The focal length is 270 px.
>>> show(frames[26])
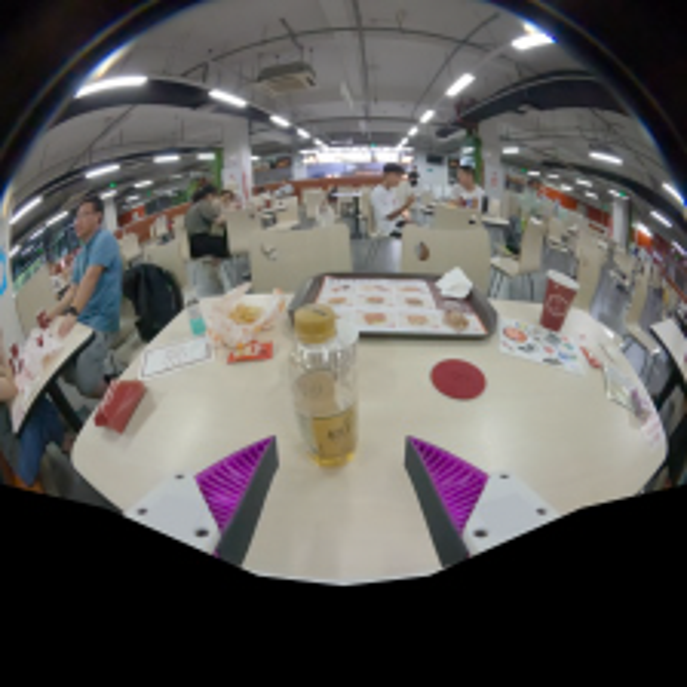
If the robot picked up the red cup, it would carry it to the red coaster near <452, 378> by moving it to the left in the frame.
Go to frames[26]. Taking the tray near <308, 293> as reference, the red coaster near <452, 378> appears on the right side in the photo.
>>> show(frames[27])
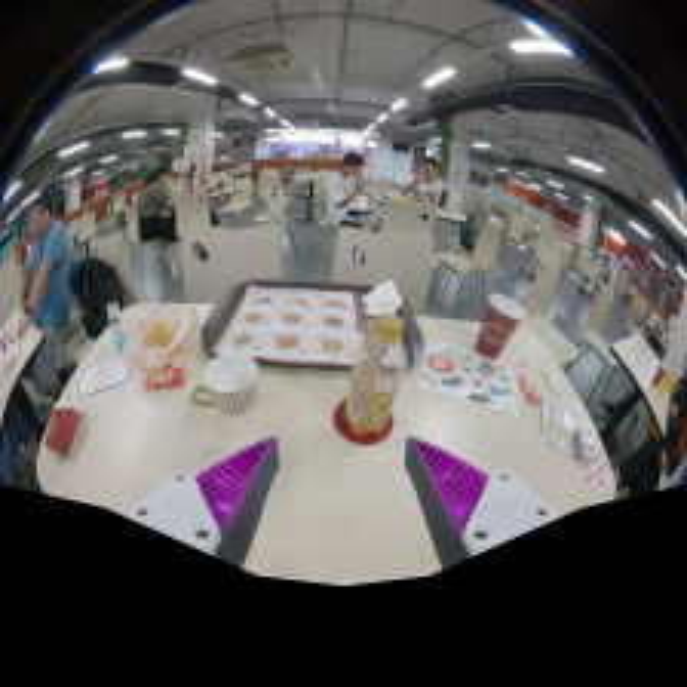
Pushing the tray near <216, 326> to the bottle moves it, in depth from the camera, closer
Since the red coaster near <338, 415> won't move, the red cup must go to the left in the image to meet it.
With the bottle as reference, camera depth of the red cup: farther.
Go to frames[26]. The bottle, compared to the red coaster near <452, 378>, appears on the left side in the image.
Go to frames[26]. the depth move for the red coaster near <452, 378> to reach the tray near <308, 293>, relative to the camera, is farther
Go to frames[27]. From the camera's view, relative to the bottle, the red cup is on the right.
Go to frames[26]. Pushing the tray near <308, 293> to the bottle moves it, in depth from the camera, closer
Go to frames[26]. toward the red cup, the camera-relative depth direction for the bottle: farther
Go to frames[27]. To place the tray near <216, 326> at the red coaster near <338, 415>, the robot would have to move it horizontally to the right in the image.
